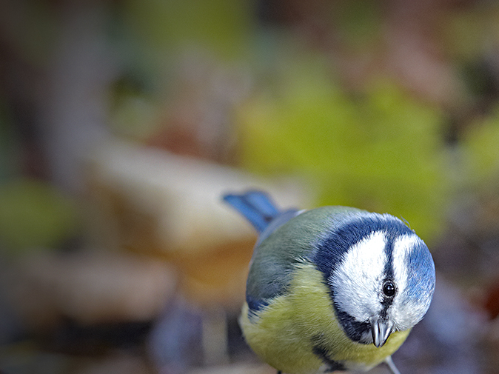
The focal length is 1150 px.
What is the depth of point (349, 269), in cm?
30.6
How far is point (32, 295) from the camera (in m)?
0.492
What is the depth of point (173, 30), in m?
0.631
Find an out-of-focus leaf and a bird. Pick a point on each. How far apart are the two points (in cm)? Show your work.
Out-of-focus leaf: pixel (352, 145), depth ~ 51.7 cm
Bird: pixel (331, 293), depth ~ 31.1 cm
Gap in the image plane ~ 7.1 cm
Depth gap = 51.7 - 31.1 = 20.6 cm
Straight-line distance = sqrt(gap in the image plane**2 + depth gap**2) = sqrt(7.1**2 + 20.6**2) = 21.8 cm
